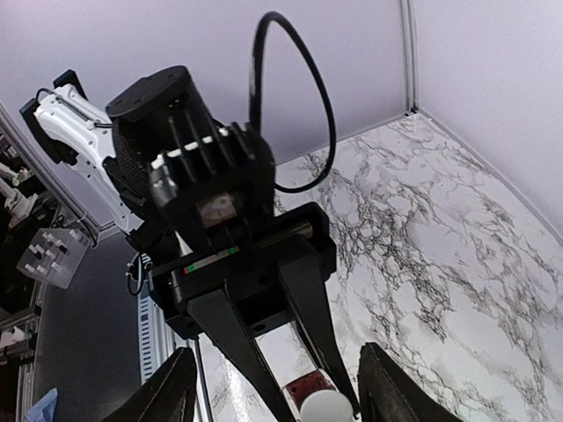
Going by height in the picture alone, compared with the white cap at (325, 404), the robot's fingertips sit higher.
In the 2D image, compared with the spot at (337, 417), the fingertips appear higher.
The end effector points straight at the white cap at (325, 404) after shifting 1.5 cm to the right and 0.1 cm down.
